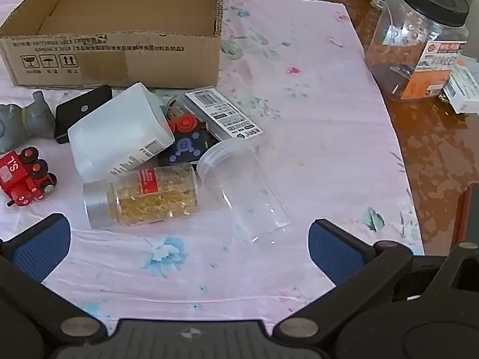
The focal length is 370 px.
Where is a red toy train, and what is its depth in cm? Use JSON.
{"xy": [22, 175], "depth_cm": 31.1}
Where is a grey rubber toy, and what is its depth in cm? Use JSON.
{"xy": [16, 123], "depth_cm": 34.2}
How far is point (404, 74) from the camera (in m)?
0.392
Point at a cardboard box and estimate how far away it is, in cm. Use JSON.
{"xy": [121, 16], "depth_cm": 49.3}
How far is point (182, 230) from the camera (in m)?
0.311
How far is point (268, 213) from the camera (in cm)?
32.2
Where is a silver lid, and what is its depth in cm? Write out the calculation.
Pixel: (96, 193)
Endpoints: (94, 181), (103, 227)
Apparent span = sqrt((103 - 94)^2 + (227 - 181)^2) = 47 px
True span: about 3.8 cm
Depth = focal length * true span / apparent span = 370 * 3.8 / 47 = 29.9 cm
